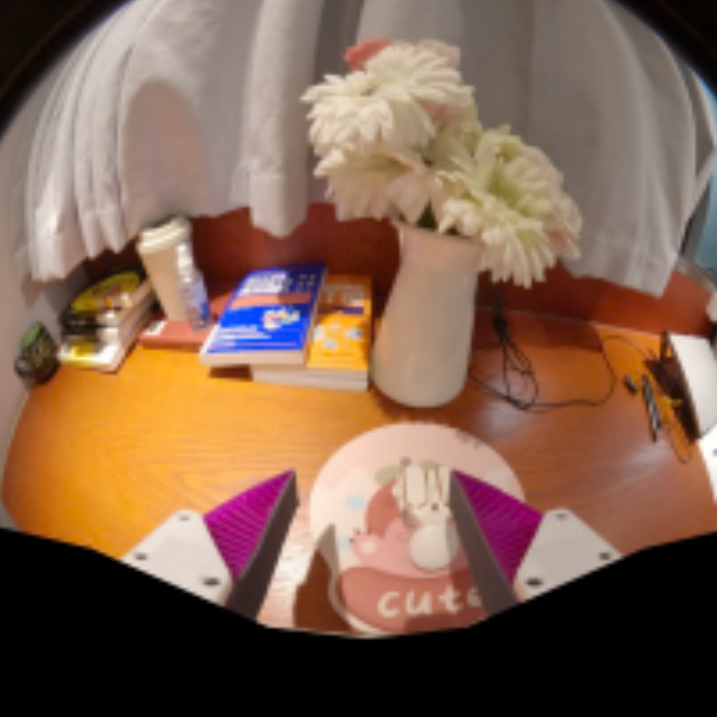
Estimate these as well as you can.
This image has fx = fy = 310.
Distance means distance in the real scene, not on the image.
Euclidean pixel <461, 369>–pixel <597, 362>	16.6 inches.
depth at pixel <301, 586>	11.4 inches.
camera-to-pixel <283, 390> distance	20.1 inches.
pixel <140, 194> camera depth	15.2 inches.
camera range to pixel <376, 558>	12.5 inches.
sensor-to-pixel <461, 369> distance	18.4 inches.
pixel <458, 436> or pixel <597, 362> farther away	Pixel <597, 362>.
